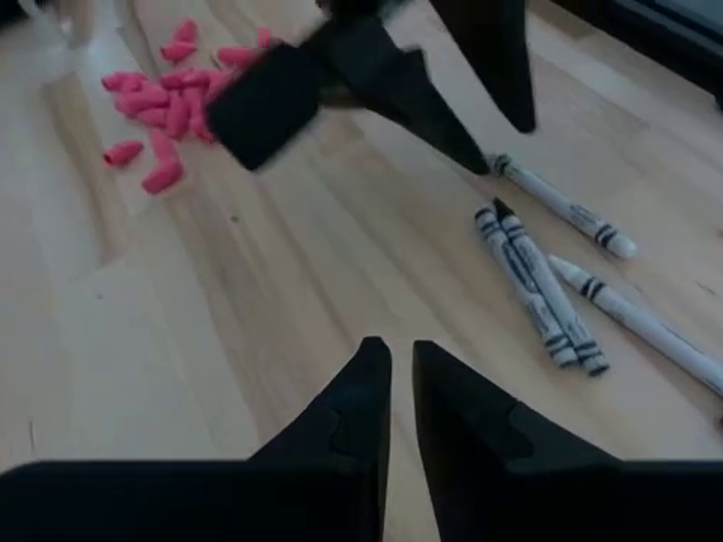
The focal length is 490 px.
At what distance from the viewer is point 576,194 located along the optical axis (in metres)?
0.231

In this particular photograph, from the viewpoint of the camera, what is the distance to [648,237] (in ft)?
0.697

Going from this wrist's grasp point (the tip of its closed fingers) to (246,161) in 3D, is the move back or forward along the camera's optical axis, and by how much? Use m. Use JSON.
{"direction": "forward", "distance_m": 0.058}

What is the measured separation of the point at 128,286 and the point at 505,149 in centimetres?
20.4

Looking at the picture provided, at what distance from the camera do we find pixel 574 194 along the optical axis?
231 mm

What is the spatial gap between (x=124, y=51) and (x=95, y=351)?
25.3 cm

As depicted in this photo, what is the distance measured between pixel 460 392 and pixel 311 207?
0.618ft

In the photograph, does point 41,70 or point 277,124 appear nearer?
point 277,124

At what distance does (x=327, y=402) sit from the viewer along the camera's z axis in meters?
0.074

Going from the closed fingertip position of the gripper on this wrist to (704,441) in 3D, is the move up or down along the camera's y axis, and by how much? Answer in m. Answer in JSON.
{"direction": "down", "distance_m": 0.039}

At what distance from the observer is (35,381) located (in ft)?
0.744

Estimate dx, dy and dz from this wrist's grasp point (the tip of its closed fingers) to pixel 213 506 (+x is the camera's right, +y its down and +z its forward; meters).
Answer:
(-0.021, -0.002, -0.074)

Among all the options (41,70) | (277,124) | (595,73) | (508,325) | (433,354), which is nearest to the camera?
(433,354)

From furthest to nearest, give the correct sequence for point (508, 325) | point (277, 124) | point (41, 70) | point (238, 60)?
point (41, 70) → point (238, 60) → point (508, 325) → point (277, 124)

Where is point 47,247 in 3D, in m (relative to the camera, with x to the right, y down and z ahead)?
(-0.175, -0.013, 0.272)

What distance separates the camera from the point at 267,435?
0.195 metres

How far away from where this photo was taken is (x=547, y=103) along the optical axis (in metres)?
0.266

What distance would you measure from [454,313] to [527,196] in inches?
2.85

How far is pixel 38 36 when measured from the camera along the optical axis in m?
0.407

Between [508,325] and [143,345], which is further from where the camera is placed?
[143,345]

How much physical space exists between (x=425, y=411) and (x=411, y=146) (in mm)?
195

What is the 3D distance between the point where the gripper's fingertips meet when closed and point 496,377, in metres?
0.095

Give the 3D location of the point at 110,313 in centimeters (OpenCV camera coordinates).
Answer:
(-12.3, 2.1, 24.0)

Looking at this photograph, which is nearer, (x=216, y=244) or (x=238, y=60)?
(x=216, y=244)

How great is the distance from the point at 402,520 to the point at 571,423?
0.229 feet

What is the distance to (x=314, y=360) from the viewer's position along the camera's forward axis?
0.685 ft

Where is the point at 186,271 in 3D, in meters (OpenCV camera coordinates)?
(-0.088, 0.000, 0.246)
